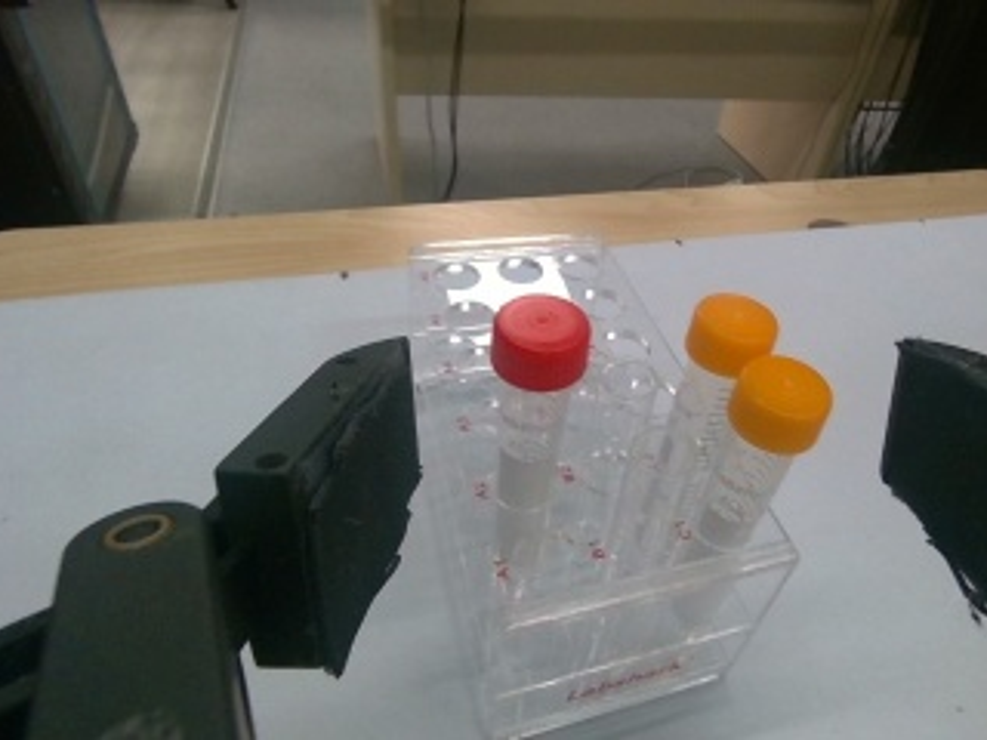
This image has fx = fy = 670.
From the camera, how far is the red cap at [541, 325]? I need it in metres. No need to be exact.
0.14 m

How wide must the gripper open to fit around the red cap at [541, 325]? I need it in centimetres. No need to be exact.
2 cm

